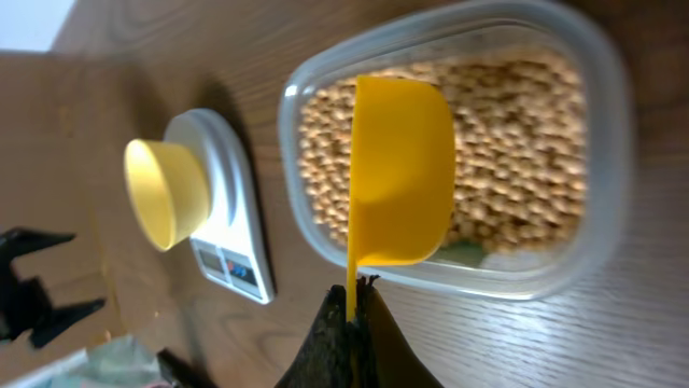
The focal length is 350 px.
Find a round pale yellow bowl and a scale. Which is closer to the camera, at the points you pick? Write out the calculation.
Round pale yellow bowl: pixel (164, 170), depth ≈ 32.6 cm
Scale: pixel (228, 247), depth ≈ 40.6 cm
Comparison: 32.6 < 40.6
Answer: round pale yellow bowl
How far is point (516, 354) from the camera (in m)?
0.22
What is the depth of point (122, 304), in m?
0.99
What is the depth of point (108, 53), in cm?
59.1
